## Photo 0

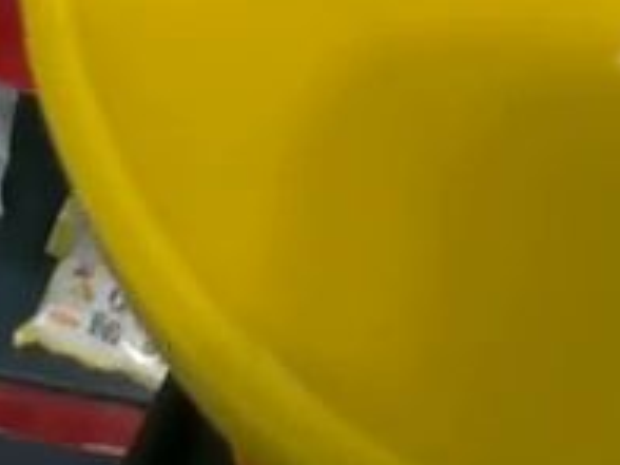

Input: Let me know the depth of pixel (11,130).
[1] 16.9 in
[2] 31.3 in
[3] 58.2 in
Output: [2] 31.3 in
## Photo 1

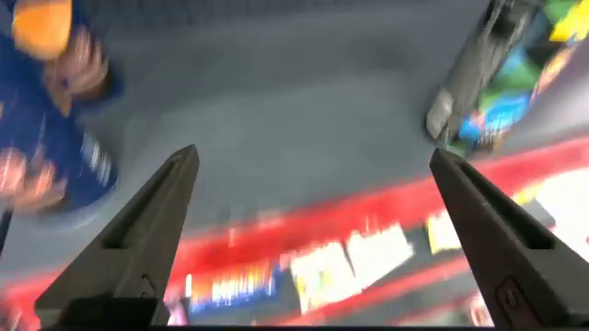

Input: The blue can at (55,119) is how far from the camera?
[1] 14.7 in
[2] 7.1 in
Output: [2] 7.1 in
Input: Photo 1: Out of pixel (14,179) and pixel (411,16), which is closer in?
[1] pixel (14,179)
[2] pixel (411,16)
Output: [1] pixel (14,179)
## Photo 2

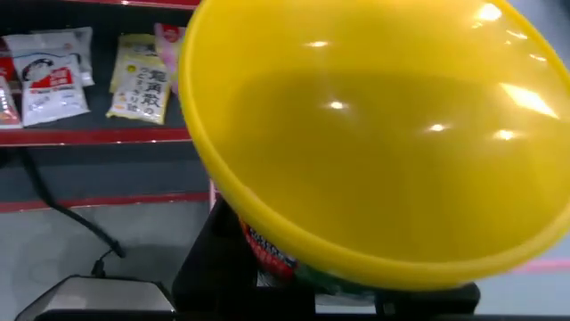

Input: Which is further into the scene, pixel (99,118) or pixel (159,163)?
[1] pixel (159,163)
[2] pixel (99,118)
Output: [1] pixel (159,163)
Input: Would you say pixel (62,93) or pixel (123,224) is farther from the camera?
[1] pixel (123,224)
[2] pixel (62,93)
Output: [1] pixel (123,224)
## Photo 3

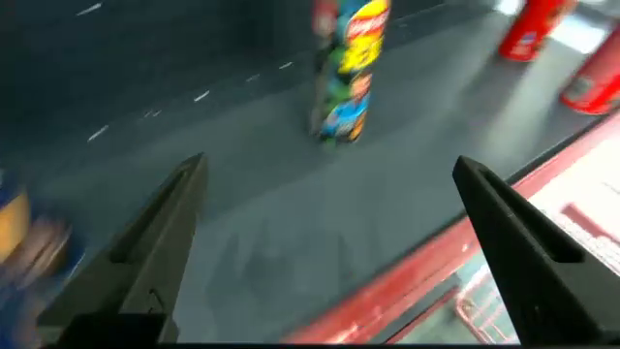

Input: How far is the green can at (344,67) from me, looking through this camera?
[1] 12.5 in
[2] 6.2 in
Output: [1] 12.5 in
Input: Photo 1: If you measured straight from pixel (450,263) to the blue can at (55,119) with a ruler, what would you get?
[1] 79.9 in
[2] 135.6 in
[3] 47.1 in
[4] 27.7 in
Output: [4] 27.7 in
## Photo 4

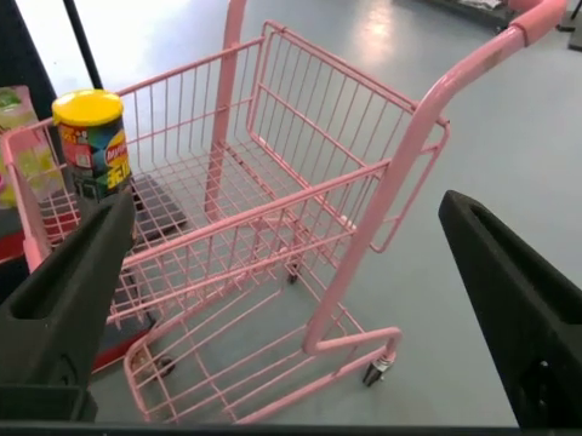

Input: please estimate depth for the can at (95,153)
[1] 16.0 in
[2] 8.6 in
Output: [1] 16.0 in
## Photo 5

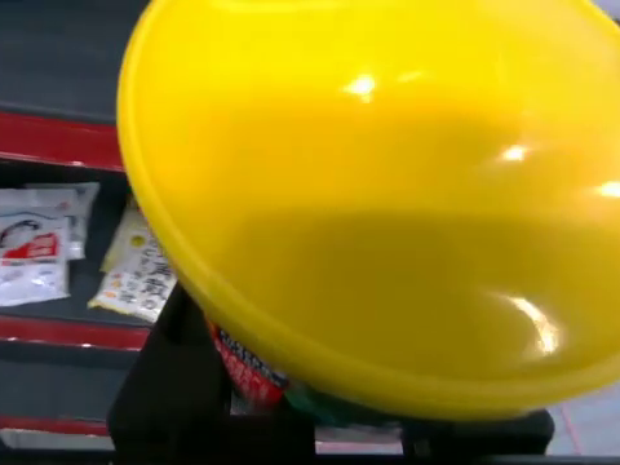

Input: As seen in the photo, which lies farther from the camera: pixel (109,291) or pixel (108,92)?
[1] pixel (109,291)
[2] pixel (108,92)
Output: [1] pixel (109,291)
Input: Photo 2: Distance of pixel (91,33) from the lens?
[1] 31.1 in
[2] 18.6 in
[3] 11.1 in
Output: [1] 31.1 in
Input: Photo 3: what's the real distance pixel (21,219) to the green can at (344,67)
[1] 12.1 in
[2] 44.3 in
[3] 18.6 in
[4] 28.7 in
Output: [1] 12.1 in
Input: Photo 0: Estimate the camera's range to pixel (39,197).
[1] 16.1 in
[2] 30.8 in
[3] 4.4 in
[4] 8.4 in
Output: [2] 30.8 in
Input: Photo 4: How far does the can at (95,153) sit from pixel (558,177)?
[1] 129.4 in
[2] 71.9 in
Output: [2] 71.9 in
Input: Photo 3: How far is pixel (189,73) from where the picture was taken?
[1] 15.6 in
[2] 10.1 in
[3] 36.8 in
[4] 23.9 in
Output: [1] 15.6 in
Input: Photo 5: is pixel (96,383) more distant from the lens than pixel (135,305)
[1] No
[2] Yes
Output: [2] Yes
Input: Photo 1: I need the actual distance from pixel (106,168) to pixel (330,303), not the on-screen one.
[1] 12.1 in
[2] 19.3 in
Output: [2] 19.3 in
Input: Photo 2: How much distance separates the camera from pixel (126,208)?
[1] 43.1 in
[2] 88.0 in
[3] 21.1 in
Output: [1] 43.1 in
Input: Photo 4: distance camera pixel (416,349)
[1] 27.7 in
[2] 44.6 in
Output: [2] 44.6 in
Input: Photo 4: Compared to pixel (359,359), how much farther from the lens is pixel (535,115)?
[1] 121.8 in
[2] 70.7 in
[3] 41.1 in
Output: [3] 41.1 in
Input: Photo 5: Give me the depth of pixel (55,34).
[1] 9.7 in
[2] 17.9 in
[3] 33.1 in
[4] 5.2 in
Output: [2] 17.9 in
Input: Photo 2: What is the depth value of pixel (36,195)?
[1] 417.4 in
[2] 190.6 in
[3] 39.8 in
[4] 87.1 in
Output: [3] 39.8 in
